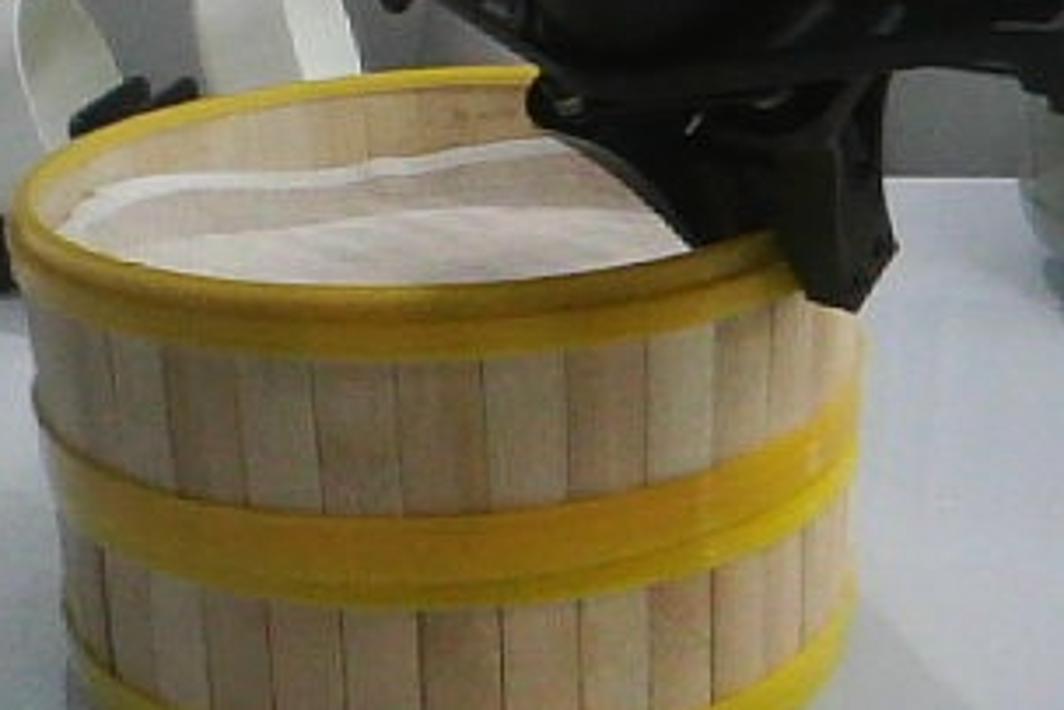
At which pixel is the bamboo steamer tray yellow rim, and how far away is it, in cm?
(418, 323), 35.1 cm
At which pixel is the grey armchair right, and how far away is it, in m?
(943, 124), 1.083 m
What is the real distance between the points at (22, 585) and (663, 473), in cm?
23.4
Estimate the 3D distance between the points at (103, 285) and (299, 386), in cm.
5.3
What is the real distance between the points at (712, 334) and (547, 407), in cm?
4.0
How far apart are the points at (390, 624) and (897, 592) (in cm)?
18.8
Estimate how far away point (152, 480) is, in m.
0.382
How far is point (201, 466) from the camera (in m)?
0.373
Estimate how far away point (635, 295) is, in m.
0.359
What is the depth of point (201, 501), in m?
0.377
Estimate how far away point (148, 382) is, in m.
0.372
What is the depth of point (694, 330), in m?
0.367
